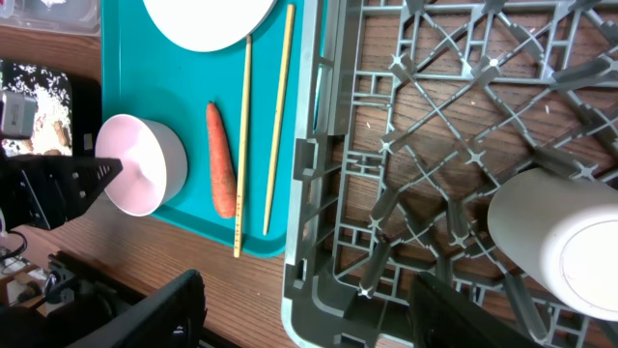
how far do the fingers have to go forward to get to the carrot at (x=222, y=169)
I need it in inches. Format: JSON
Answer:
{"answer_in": 9.5}
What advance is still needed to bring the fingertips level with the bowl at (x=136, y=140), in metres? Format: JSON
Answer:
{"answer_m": 0.305}
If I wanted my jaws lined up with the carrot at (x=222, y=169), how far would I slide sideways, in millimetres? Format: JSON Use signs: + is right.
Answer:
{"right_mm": -93}
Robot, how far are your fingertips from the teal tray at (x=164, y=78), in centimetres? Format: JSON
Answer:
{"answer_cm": 36.5}
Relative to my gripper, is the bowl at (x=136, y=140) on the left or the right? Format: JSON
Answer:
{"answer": "left"}
